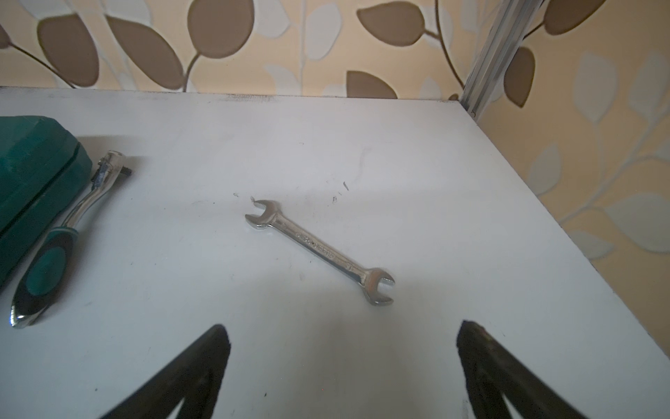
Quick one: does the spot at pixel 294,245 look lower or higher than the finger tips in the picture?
In the picture, the spot at pixel 294,245 appears higher than the finger tips.

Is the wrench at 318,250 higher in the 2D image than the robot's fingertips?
Yes.

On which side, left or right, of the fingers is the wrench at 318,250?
Easy: left.

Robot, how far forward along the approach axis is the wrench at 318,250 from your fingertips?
Around 101mm to go.

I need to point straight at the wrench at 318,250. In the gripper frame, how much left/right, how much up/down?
The gripper should go 16mm left and 32mm down.

